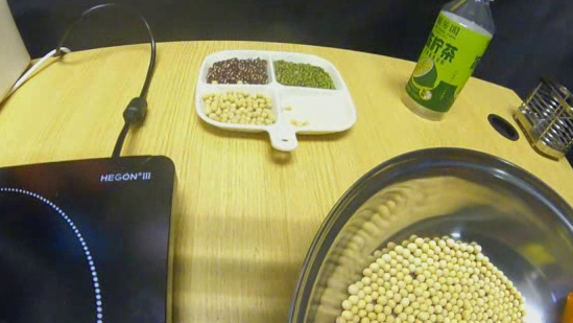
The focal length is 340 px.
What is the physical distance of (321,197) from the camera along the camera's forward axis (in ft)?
0.89

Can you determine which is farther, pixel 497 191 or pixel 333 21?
pixel 333 21

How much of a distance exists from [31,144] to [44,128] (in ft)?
0.09

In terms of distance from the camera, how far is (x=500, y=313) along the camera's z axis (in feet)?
0.67

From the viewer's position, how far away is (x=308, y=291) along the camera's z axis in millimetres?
134

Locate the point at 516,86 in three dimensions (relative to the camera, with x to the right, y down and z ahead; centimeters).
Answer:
(47.3, -20.9, 56.4)

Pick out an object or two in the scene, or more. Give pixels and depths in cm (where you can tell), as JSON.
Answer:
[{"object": "light wooden table", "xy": [236, 209], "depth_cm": 25.1}, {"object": "flat black glass induction cooktop", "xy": [17, 303]}]

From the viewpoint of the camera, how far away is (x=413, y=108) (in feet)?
1.26

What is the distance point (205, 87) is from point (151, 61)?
0.361ft

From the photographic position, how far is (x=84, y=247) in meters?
0.15

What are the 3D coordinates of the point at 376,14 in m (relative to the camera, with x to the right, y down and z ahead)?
(0.159, -0.301, 0.524)

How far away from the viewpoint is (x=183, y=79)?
1.215 feet

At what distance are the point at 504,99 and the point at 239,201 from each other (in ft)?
1.65

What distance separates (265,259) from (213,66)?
10.61 inches

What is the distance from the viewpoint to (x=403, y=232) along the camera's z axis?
0.23 meters

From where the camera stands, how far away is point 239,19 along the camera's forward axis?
1.654ft

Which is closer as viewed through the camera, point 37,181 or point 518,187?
point 37,181

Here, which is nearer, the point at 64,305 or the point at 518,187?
the point at 64,305
